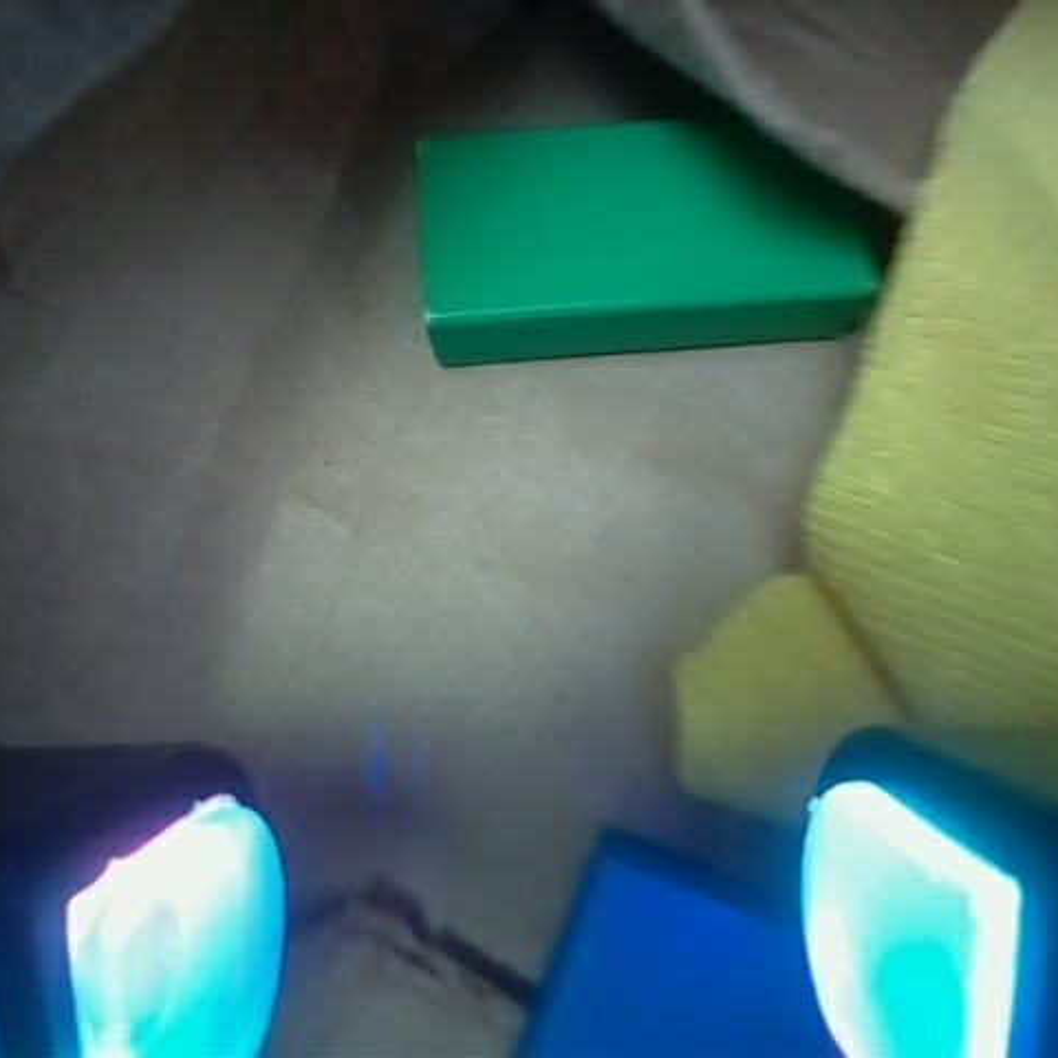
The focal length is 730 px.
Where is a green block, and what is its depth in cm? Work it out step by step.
Position in the image: (653, 232)
Edges: (421, 253), (867, 220)
Span in pixels = sqrt((867 - 421)^2 + (253 - 220)^2) = 447 px
Real span ≈ 6.1 cm
Depth = focal length * real span / span in pixels = 730 * 6.1 / 447 = 10.0 cm
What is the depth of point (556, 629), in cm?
10.2
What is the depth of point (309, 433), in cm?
10.7
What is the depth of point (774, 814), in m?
0.088
